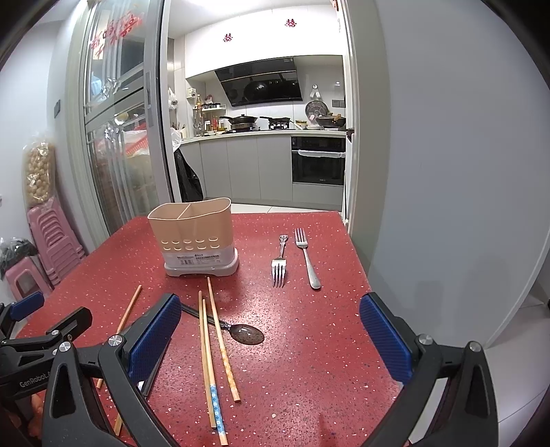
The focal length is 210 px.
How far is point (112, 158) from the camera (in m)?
0.75
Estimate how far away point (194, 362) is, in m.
0.23
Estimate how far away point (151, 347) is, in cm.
7.0
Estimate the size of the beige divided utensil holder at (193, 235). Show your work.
Real size ≈ 13.9 cm
Edges: (189, 202), (196, 273)
Size in the image = √((196 − 189)² + (273 − 202)²) = 71 px
